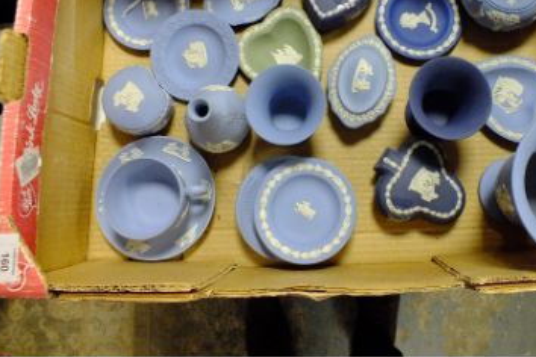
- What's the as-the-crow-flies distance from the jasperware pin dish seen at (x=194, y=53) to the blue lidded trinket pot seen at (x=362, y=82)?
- Approximately 7.9 in
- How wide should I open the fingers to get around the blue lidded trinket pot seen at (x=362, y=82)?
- Approximately 3.1 in
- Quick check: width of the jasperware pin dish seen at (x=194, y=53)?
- Approximately 4.1 in
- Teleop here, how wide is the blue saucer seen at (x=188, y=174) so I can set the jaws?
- Approximately 5.3 in
